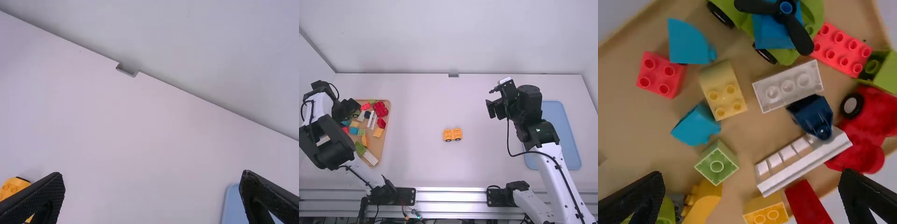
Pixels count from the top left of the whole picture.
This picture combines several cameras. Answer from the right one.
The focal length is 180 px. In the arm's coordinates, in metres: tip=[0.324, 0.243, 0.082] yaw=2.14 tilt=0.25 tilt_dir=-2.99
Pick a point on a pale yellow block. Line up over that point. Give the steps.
Pale yellow block: at (723, 88)
Going straight down, the gripper lands at: (741, 123)
Gap right in the picture ≈ -0.018 m
Gap up in the picture ≈ 0.040 m
Picture right, in the arm's axes = (cos(yaw), sin(yaw)) = (cos(2.14), sin(2.14)) = (-0.539, 0.842)
Picture up, in the arm's axes = (-sin(yaw), cos(yaw)) = (-0.842, -0.539)
Move = gap right · picture right + gap up · picture up = -0.018 · (-0.539, 0.842) + 0.040 · (-0.842, -0.539) = (-0.024, -0.037) m
Goal = tip + move = (0.324, 0.243) + (-0.024, -0.037) = (0.300, 0.206) m
Distance to move = √((-0.024)² + (-0.037)²) = 0.044 m
Lined up before the move (within 0.02 m)? 0.044 ≥ 0.02, so no
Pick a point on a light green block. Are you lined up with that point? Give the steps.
Light green block: at (717, 163)
Going straight down, the gripper lands at: (741, 123)
Gap right in the picture ≈ -0.027 m
Gap up in the picture ≈ -0.037 m
Picture right, in the arm's axes = (cos(yaw), sin(yaw)) = (cos(2.14), sin(2.14)) = (-0.539, 0.842)
Picture up, in the arm's axes = (-sin(yaw), cos(yaw)) = (-0.842, -0.539)
Move = gap right · picture right + gap up · picture up = -0.027 · (-0.539, 0.842) + (-0.037) · (-0.842, -0.539) = (0.046, -0.003) m
Goal = tip + move = (0.324, 0.243) + (0.046, -0.003) = (0.370, 0.240) m
Distance to move = √(0.046² + (-0.003)²) = 0.046 m
Lined up (within 0.02 m)? 0.046 ≥ 0.02, so no
